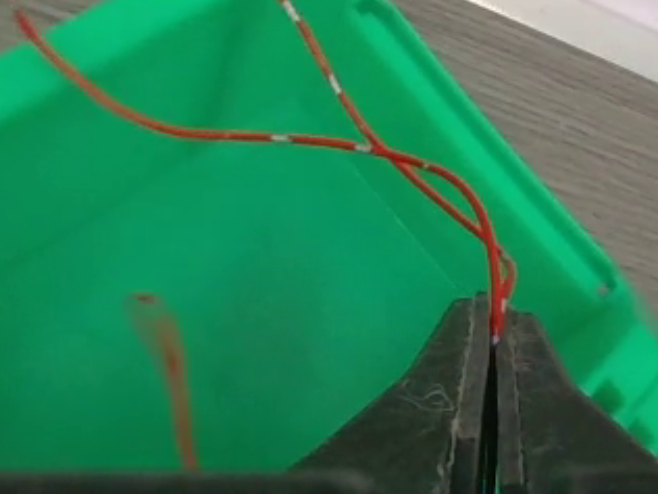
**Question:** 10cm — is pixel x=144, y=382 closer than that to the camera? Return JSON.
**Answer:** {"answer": false}

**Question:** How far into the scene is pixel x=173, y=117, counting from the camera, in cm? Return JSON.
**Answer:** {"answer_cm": 21.0}

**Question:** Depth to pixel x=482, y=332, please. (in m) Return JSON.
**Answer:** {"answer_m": 0.127}

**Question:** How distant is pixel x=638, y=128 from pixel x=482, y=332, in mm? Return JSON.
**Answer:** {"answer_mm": 192}

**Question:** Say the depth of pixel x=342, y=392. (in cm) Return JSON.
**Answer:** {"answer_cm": 23.5}

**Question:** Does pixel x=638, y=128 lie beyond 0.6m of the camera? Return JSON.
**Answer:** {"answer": false}

